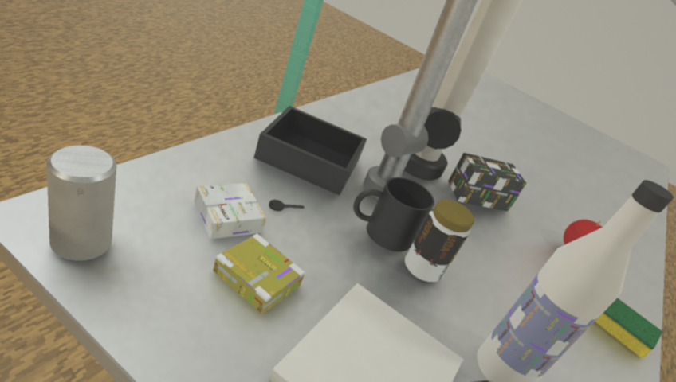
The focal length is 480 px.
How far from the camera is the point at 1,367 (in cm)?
133.3

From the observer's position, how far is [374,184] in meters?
0.839

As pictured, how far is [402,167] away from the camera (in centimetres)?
83.1

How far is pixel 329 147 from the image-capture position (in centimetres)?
94.1

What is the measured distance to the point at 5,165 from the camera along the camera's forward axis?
194.9 cm

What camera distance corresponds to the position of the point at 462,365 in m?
0.609

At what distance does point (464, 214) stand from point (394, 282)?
0.459 ft

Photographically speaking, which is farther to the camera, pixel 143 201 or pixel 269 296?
pixel 143 201

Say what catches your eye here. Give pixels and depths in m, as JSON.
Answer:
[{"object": "box", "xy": [258, 272], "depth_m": 0.590}, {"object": "sponge", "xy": [630, 328], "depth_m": 0.734}, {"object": "can", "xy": [80, 201], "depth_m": 0.502}]

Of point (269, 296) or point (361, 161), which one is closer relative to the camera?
point (269, 296)

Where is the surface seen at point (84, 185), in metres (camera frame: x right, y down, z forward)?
(-0.260, -0.006, 0.492)

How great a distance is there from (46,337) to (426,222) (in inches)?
51.70

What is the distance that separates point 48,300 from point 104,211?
0.363 ft

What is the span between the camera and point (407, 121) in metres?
0.780

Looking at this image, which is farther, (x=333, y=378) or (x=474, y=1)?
(x=474, y=1)

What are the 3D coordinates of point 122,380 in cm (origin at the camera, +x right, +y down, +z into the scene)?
(-21.6, 19.0, 47.9)

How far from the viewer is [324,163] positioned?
2.638ft

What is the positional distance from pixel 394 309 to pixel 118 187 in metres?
0.421
